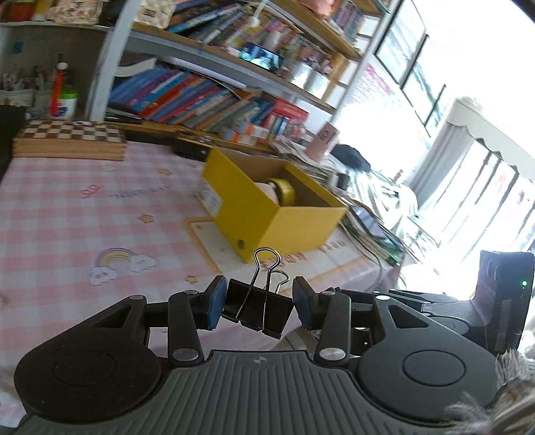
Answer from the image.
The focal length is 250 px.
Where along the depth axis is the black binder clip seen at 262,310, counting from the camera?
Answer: 13.8 cm
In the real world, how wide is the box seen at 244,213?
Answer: 29.7 cm
